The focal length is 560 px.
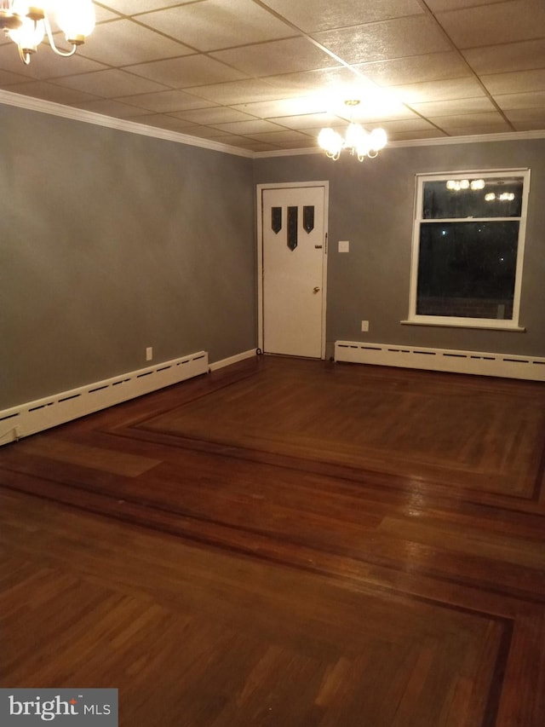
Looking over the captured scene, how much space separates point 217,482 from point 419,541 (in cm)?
126

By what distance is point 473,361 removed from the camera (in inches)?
238

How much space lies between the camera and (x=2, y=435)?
3990mm

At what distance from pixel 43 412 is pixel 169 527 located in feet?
6.28

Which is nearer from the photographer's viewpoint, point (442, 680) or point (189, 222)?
point (442, 680)

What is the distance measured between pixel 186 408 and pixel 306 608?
113 inches

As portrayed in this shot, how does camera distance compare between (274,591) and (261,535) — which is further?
(261,535)

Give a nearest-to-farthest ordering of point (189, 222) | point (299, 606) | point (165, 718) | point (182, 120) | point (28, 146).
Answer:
1. point (165, 718)
2. point (299, 606)
3. point (28, 146)
4. point (182, 120)
5. point (189, 222)

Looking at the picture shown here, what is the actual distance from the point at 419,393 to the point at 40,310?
343cm

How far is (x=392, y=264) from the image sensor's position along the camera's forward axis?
6.29 m

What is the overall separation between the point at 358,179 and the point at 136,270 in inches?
109

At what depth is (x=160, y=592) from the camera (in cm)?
236

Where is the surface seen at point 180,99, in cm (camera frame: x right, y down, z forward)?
(-66, -190, 403)

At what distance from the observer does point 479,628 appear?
2.16 m

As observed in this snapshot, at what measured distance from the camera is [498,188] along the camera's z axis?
5.77m

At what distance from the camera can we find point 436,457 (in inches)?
151

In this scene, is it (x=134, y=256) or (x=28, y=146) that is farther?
(x=134, y=256)

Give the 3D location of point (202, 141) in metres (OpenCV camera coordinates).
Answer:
(-0.72, -2.26, 5.74)

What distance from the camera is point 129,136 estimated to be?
4887mm

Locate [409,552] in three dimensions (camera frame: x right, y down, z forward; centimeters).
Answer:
(65, 90, 268)

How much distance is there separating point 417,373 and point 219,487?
3451 millimetres

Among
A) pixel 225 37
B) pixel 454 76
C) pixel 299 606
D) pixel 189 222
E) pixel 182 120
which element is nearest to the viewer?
pixel 299 606

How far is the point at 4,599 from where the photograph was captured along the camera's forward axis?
2.31 m
